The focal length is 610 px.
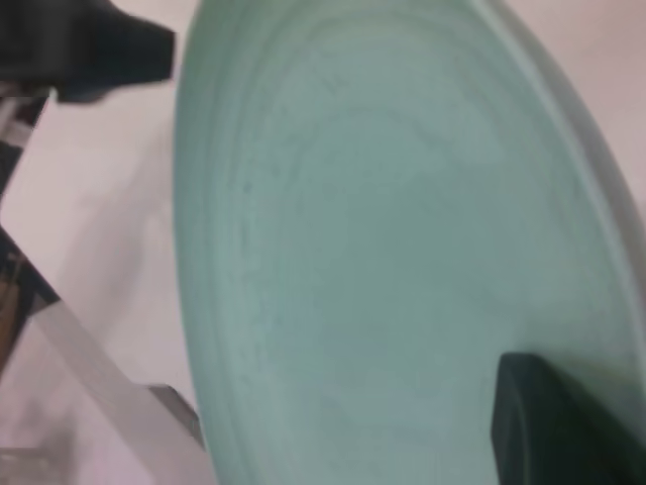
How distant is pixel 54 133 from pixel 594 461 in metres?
0.761

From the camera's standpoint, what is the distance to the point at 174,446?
1060 millimetres

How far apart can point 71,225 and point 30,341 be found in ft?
2.656

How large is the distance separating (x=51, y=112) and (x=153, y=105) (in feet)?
0.748

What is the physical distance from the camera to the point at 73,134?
2.311ft

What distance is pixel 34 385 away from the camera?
1278 millimetres

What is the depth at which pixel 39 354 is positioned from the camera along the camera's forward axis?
1297 mm

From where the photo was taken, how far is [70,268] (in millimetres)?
624

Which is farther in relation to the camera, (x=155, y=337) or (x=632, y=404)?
(x=155, y=337)

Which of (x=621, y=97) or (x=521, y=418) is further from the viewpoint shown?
(x=621, y=97)

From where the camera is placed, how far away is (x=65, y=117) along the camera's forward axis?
0.733 metres

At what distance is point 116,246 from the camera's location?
1.901ft

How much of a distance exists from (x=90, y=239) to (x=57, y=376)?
2.402 ft

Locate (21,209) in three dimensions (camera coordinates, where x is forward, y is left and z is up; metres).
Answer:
(0.741, 0.353, 0.045)

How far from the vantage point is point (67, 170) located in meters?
0.692

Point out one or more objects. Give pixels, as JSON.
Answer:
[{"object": "plate", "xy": [385, 232]}]

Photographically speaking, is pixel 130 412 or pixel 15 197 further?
pixel 130 412

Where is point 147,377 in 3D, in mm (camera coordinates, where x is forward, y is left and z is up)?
(492, 135, -104)
